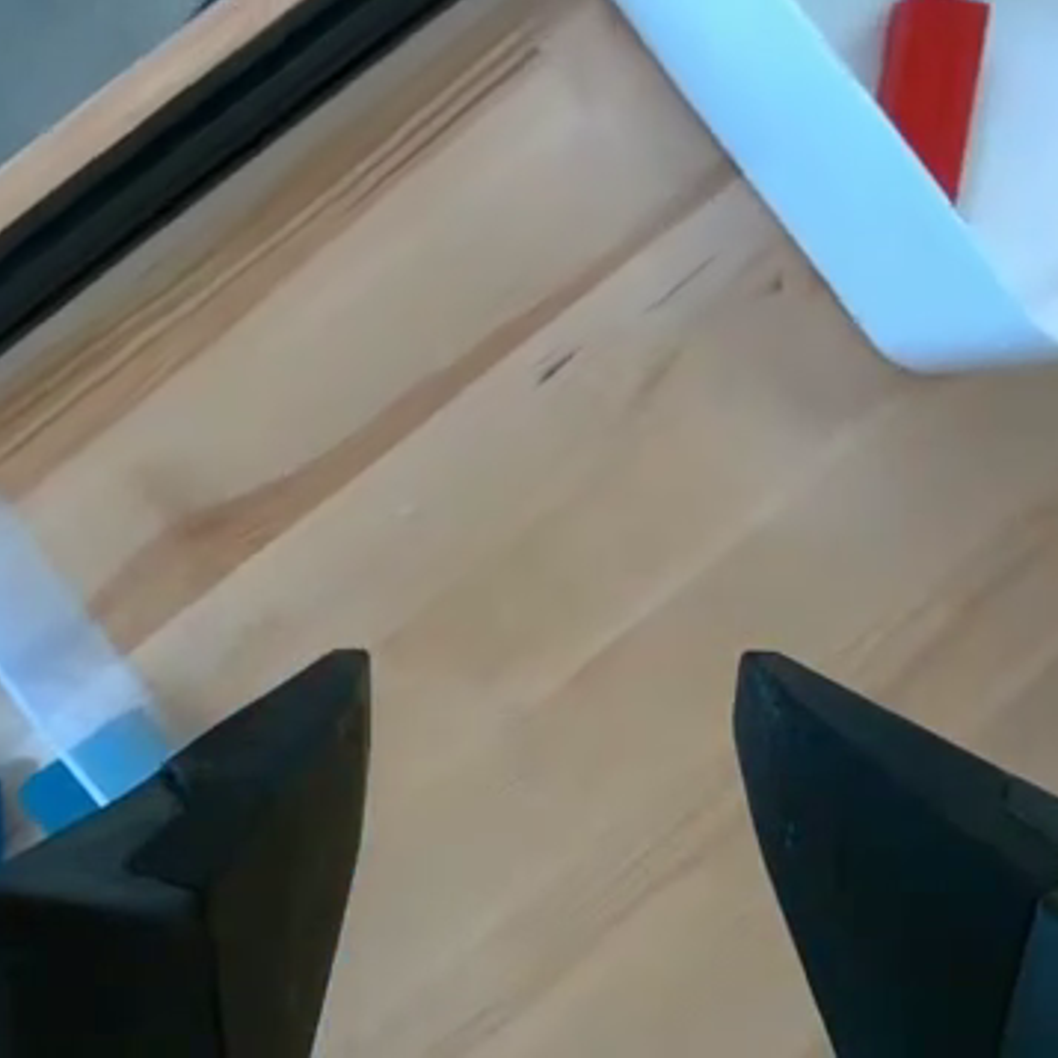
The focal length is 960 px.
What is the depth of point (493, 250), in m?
0.293
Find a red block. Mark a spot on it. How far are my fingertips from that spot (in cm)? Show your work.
Where the fingertips would meet: pixel (569, 701), depth ≈ 11.0 cm
Red block: pixel (932, 66), depth ≈ 28.1 cm
Forward = object depth − fingertip depth = 28.1 − 11.0 = 17.1 cm
Right of the fingertips ≈ 12.3 cm
Down from the fingertips ≈ -15.7 cm
Straight-line distance = √(forward² + right² + down²) = √(17.1² + 12.3² + (-15.7)²) = 26.3 cm
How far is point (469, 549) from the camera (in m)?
0.292
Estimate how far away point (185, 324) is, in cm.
29.0
